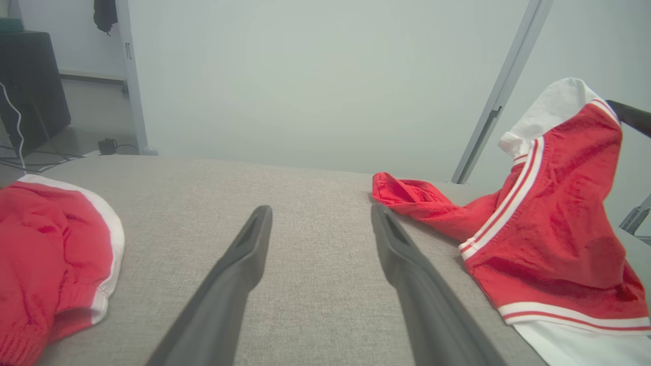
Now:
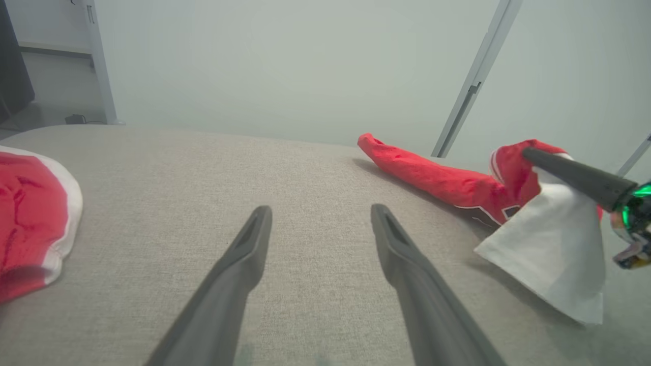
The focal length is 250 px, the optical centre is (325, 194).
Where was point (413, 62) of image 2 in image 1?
[432, 89]
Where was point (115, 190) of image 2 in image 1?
[153, 226]
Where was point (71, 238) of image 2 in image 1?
[116, 276]
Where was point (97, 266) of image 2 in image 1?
[139, 306]
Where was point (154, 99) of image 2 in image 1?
[183, 127]
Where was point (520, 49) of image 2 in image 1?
[540, 74]
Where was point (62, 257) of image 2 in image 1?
[107, 296]
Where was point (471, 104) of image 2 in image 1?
[491, 129]
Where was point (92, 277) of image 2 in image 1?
[135, 317]
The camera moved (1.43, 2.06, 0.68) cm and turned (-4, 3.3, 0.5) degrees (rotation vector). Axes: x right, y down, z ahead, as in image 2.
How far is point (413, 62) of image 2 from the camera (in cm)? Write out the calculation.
Same point in image 1: (432, 89)
Lens distortion: small
With the camera's turn undone = (432, 89) rotated by (4, -3.3, -0.5) degrees = (417, 70)
Parallax in y = 70 - 62 = 8 px, too small to triangulate
Estimated depth ≈ 68.2 cm
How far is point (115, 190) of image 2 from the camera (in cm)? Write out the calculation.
Same point in image 1: (153, 226)
Lens distortion: too large to triangulate
Estimated depth ≈ 23.5 cm
